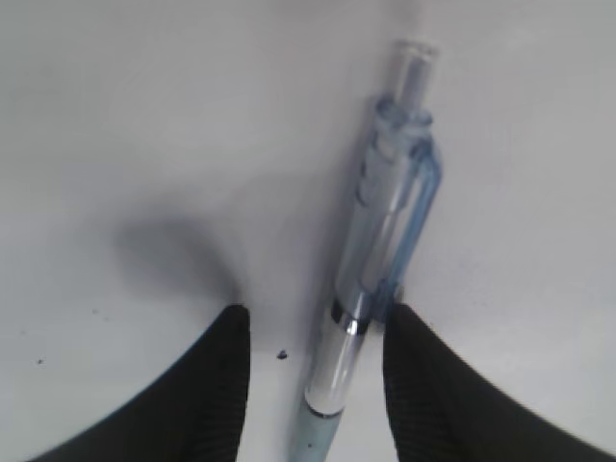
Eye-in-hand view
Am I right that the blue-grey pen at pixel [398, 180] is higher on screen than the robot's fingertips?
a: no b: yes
b
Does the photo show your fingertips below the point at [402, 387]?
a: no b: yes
a
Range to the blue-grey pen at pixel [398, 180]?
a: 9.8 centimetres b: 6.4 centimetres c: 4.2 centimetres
a
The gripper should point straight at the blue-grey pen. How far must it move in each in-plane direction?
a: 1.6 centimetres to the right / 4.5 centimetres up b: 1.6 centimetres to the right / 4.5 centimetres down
a
